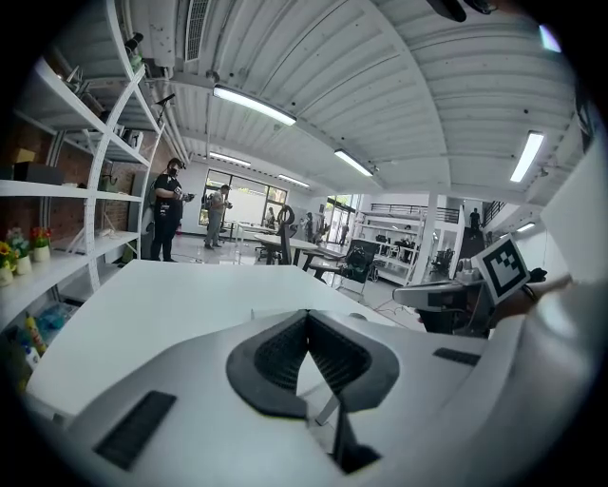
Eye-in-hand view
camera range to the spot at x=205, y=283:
414 mm
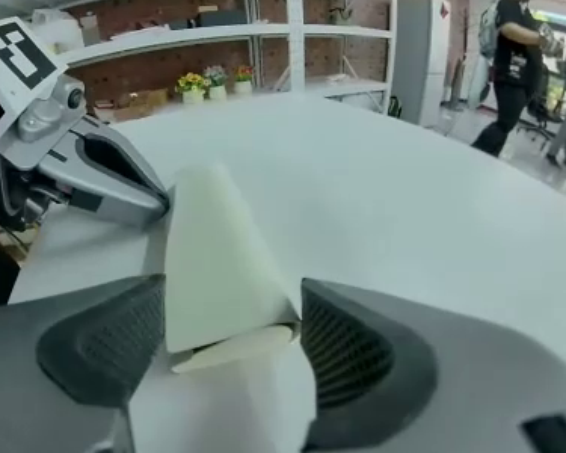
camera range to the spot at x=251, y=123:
412 mm
